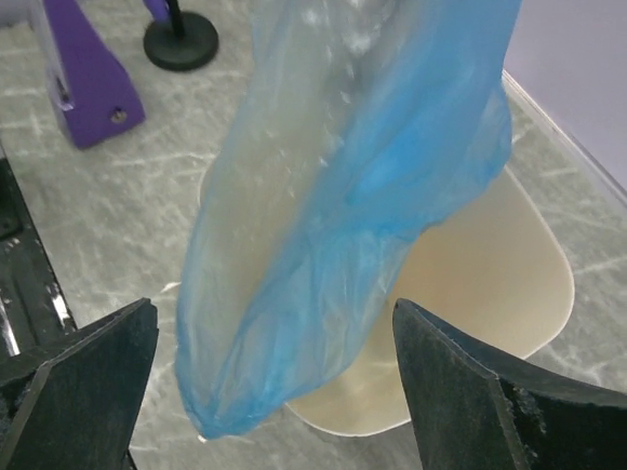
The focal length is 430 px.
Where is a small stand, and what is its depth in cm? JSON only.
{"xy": [181, 42], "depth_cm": 63.9}
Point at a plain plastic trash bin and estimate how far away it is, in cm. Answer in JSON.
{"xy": [503, 265], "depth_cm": 30.9}
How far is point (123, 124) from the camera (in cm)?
58.5
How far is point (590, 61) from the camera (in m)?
0.580
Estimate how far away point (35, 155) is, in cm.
57.4
